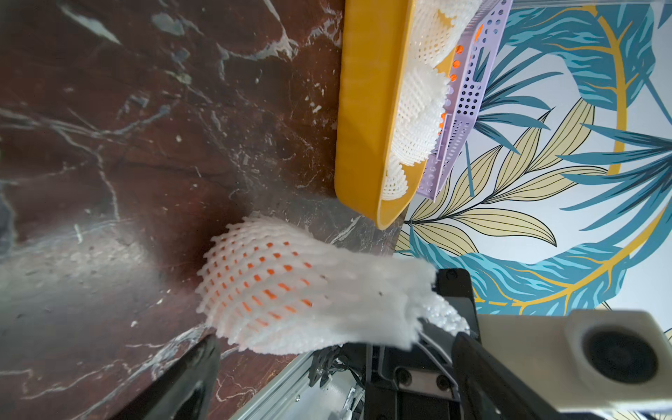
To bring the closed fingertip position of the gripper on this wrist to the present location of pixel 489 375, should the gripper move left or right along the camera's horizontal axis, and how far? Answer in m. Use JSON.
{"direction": "right", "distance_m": 0.048}

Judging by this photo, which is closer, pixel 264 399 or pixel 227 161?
pixel 227 161

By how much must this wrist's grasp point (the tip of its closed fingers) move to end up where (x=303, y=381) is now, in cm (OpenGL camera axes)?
(-5.2, -21.5, -29.2)

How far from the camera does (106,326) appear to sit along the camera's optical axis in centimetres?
12.4

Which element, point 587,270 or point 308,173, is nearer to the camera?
point 308,173

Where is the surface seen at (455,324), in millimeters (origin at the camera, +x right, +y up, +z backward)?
(56, -50, -110)

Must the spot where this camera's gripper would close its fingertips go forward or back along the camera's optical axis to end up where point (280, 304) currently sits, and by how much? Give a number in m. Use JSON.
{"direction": "forward", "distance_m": 0.023}

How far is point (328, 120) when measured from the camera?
22.8cm

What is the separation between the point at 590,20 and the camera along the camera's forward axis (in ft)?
1.66

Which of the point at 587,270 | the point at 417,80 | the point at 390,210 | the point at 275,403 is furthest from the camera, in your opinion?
the point at 587,270

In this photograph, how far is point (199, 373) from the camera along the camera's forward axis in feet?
0.26

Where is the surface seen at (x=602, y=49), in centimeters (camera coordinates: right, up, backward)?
(56.7, 31.8, -49.8)

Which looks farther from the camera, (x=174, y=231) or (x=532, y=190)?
(x=532, y=190)

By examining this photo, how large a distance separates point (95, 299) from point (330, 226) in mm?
220

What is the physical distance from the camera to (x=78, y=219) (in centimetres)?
10.2

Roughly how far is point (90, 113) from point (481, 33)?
2.168 feet

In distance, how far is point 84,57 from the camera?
0.09m

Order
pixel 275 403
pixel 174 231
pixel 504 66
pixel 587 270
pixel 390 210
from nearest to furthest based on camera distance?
pixel 174 231 → pixel 390 210 → pixel 275 403 → pixel 587 270 → pixel 504 66

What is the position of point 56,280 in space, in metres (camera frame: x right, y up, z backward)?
(-0.122, -0.029, -0.103)

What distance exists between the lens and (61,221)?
0.10 m

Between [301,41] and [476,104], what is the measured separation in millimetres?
575

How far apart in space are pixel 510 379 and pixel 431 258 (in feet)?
2.18

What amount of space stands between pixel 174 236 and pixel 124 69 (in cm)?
8.2

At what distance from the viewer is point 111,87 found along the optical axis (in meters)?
0.10

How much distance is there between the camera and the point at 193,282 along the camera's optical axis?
160mm

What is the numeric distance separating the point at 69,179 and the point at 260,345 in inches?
4.28

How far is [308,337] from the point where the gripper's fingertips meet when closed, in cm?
2.6
